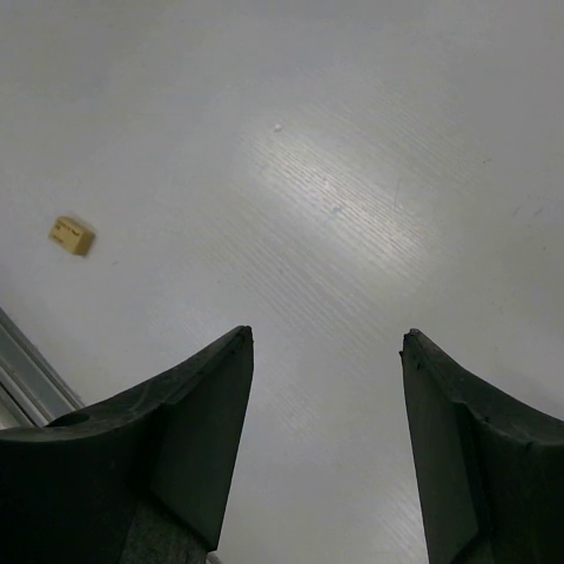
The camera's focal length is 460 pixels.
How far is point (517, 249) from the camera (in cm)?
29.1
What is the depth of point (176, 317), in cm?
35.9
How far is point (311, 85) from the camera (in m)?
0.338
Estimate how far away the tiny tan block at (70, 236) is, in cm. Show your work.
True span ≈ 2.4 cm
Edges: (64, 247), (79, 223)
Span in the image = √((79 - 64)² + (247 - 223)²) = 28 px
Depth = focal length · true span / span in the image = 460 · 2.4 / 28 = 39.4 cm
